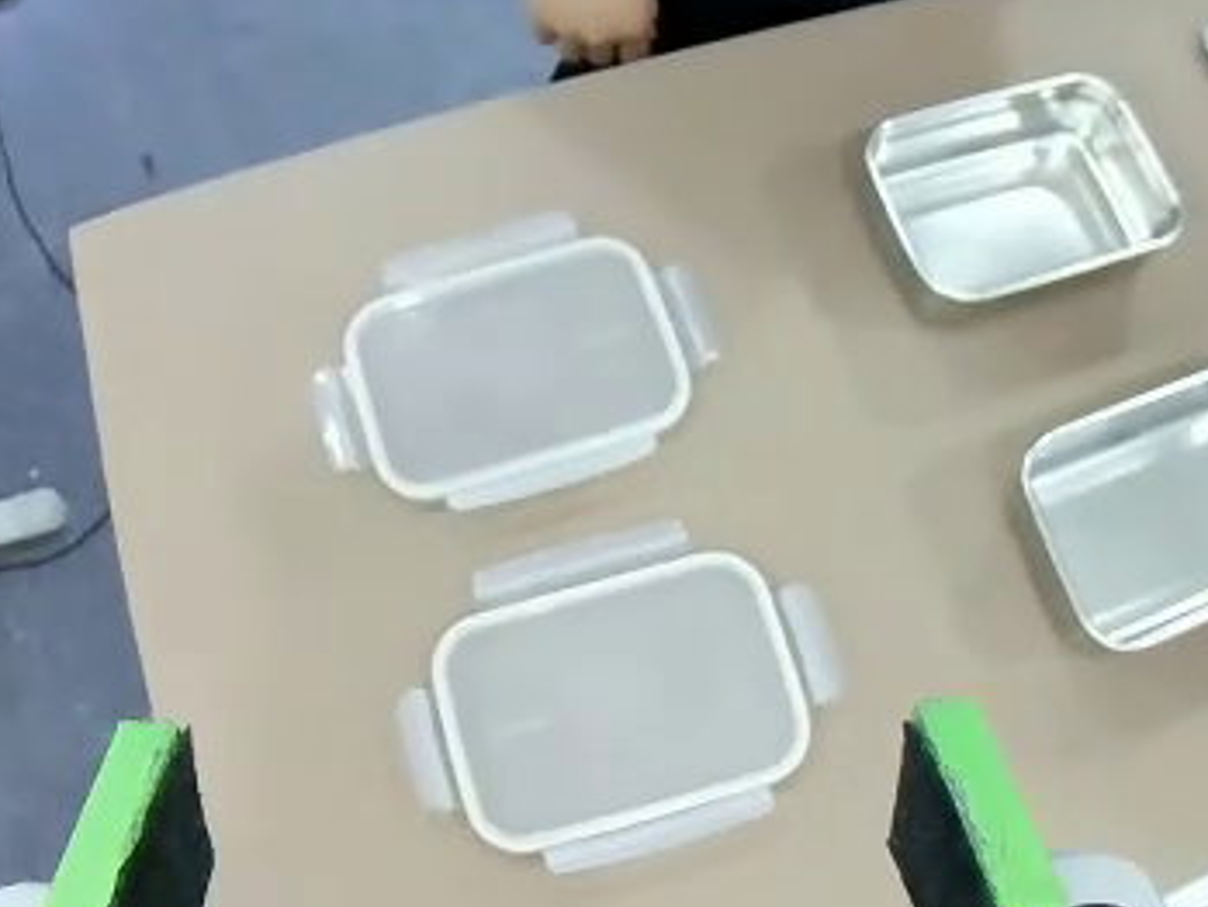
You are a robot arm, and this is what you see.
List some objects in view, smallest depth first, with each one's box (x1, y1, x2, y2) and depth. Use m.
- clear plastic lid: [433, 554, 810, 852]; 0.657 m
- clear plastic lid: [346, 239, 692, 502]; 0.729 m
- silver metal container: [865, 73, 1184, 305]; 0.770 m

